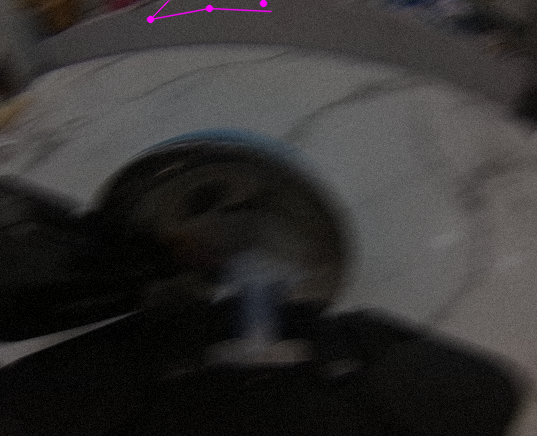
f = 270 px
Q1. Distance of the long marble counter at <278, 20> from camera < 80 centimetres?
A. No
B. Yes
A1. A

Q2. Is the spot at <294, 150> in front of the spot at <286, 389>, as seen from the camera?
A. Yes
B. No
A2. B

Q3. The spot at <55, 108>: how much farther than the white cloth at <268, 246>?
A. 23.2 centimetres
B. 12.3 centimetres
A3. A

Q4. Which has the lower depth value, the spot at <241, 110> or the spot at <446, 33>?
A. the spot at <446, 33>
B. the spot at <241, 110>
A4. B

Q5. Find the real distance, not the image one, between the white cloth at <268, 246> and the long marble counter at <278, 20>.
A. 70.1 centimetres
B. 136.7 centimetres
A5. B

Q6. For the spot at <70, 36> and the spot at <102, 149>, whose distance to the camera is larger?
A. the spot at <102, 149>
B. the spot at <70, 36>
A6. B

